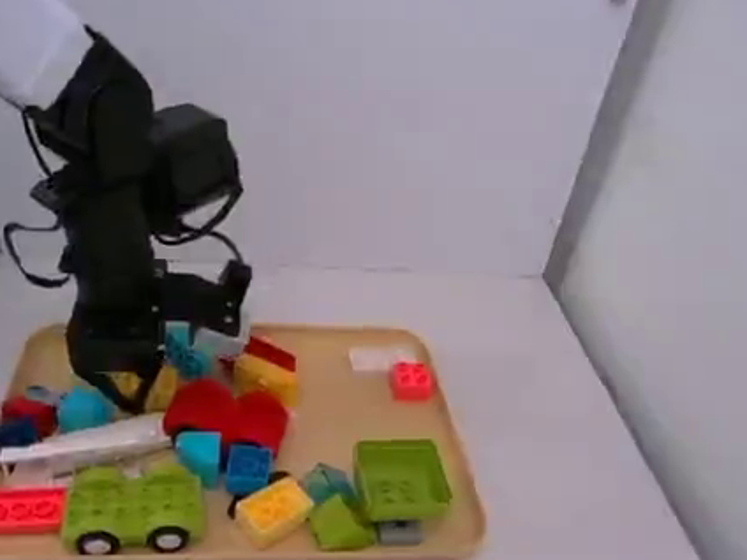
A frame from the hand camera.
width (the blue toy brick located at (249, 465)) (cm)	3.3
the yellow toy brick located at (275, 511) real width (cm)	3.7
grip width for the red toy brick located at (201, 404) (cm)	5.4
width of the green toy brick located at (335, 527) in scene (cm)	4.3
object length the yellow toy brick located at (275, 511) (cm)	5.3
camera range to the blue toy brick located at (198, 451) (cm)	52.2
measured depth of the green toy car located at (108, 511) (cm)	47.9
